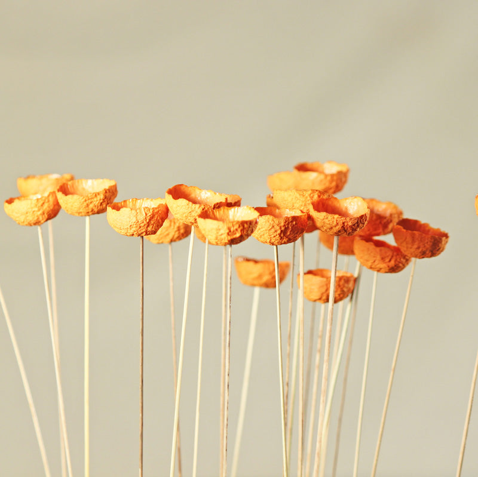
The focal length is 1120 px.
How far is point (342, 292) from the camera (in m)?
0.877
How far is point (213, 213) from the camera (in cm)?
78.2
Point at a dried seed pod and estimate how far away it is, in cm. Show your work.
Location: (196, 202)
Endpoints: (166, 203), (240, 200)
Apparent span = sqrt((240 - 166)^2 + (203 - 200)^2) = 74 px
Actual span ≈ 5.3 cm
Depth = focal length * actual span / apparent span = 1120 * 5.3 / 74 = 80.2 cm
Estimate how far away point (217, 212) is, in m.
0.783
